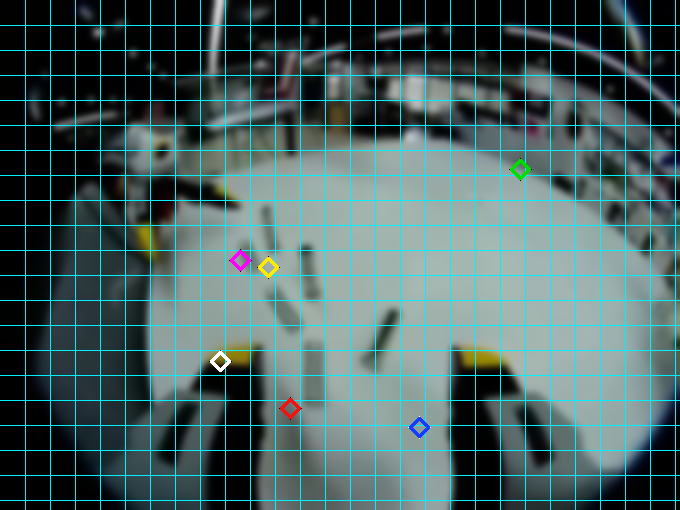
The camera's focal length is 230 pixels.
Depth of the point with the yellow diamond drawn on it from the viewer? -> 0.258 m
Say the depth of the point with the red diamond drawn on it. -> 0.135 m
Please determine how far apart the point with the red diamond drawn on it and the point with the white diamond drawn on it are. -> 0.094 m
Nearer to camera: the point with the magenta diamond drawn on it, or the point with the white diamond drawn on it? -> The point with the white diamond drawn on it
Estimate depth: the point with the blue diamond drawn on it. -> 0.121 m
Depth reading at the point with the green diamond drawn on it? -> 0.745 m
